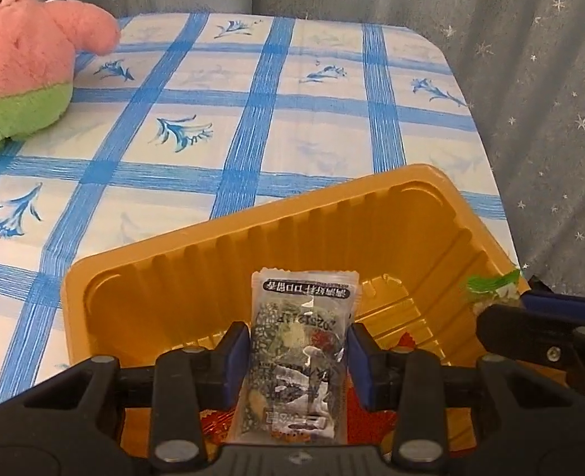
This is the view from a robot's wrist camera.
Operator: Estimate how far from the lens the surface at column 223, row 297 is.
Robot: 22.1 centimetres
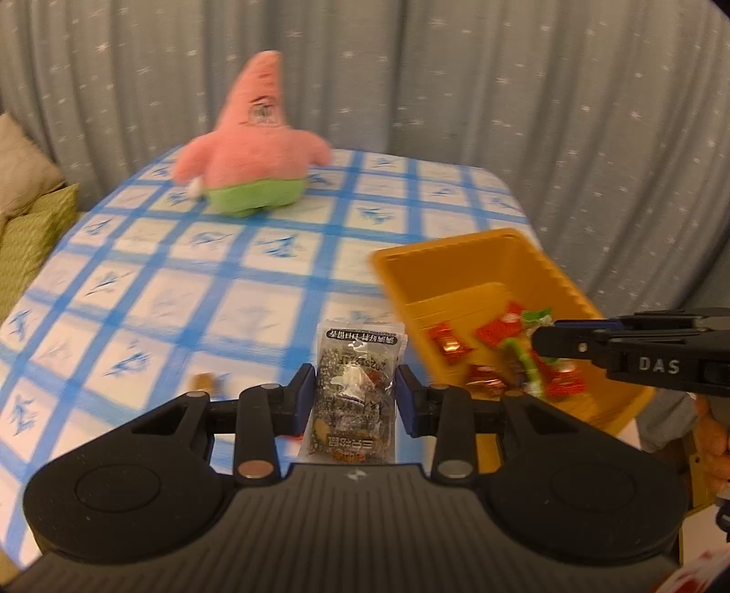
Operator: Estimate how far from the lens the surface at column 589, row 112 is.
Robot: 61.3 centimetres
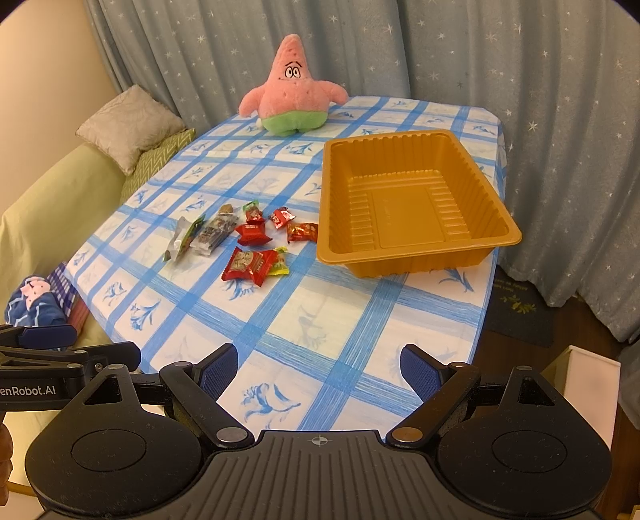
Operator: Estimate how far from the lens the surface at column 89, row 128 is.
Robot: 100.0 centimetres
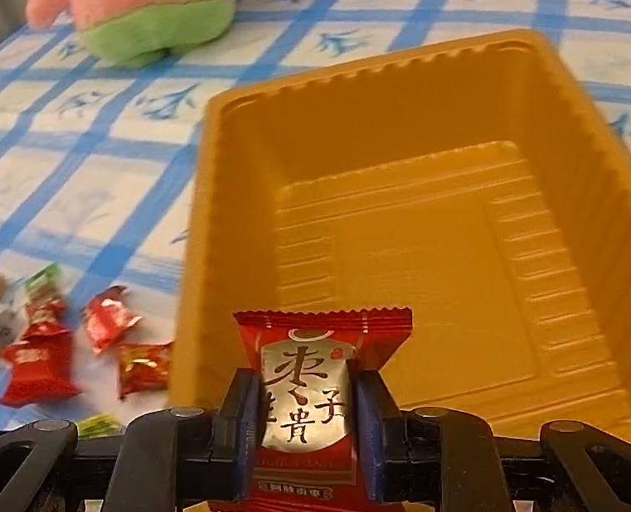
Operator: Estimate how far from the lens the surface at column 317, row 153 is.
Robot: 39.3 centimetres
